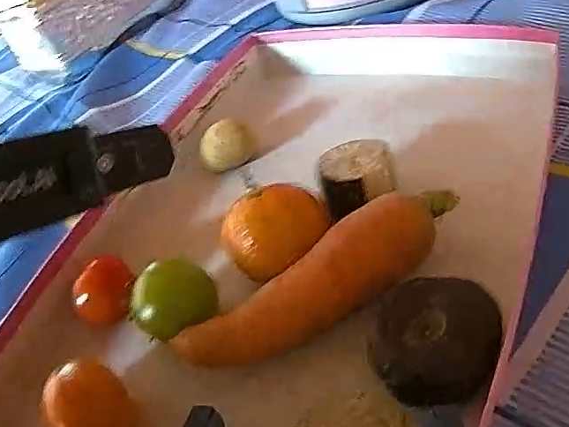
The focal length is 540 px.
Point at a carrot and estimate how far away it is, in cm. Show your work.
Position in the image: (315, 280)
Endpoints: (205, 366), (429, 210)
Size in the image = sqrt((429 - 205)^2 + (366 - 210)^2) = 273 px
Real size: about 9.5 cm
Depth = focal length * real size / size in the image = 540 * 9.5 / 273 = 18.8 cm
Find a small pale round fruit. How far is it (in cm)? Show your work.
Position in the image: (227, 141)
Endpoints: (199, 160), (250, 132)
Size in the image = sqrt((250 - 199)^2 + (160 - 132)^2) = 58 px
Real size: about 2.9 cm
Depth = focal length * real size / size in the image = 540 * 2.9 / 58 = 27.0 cm
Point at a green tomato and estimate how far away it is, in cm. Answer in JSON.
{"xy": [173, 298], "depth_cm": 18.8}
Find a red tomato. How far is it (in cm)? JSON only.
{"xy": [102, 288], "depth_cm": 21.3}
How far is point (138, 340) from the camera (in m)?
0.214
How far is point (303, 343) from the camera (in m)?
0.193
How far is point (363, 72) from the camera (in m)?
0.300
